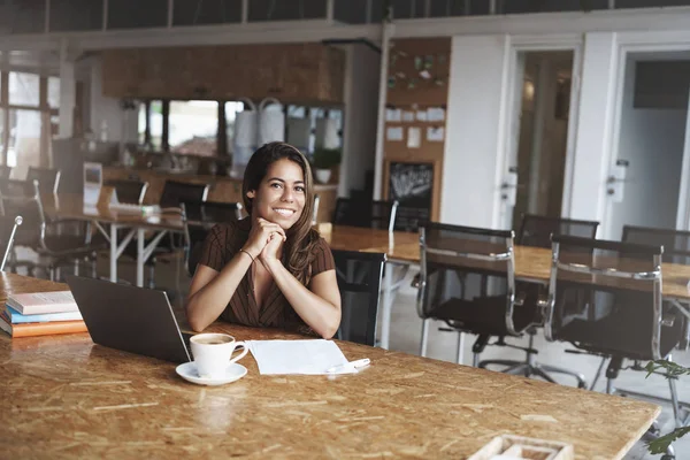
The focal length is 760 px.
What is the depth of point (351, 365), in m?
1.64
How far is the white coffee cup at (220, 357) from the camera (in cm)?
145.4
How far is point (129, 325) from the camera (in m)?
1.60
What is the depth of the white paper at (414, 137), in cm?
709.4
